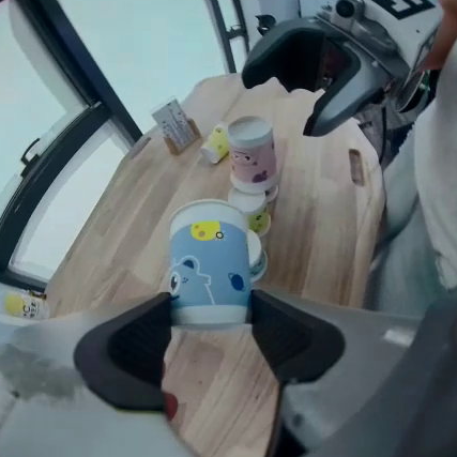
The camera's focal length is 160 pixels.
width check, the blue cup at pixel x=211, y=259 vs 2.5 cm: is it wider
yes
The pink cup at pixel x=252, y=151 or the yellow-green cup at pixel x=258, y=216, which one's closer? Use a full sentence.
Between the yellow-green cup at pixel x=258, y=216 and the pink cup at pixel x=252, y=151, the one more in the foreground is the pink cup.
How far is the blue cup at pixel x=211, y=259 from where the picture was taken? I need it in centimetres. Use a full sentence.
From the viewpoint of this photo, the blue cup at pixel x=211, y=259 is 9.3 cm away.
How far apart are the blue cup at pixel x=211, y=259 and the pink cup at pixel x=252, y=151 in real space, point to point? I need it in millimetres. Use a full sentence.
Measured in 3D, the distance from the blue cup at pixel x=211, y=259 to the pink cup at pixel x=252, y=151 is 135 mm.
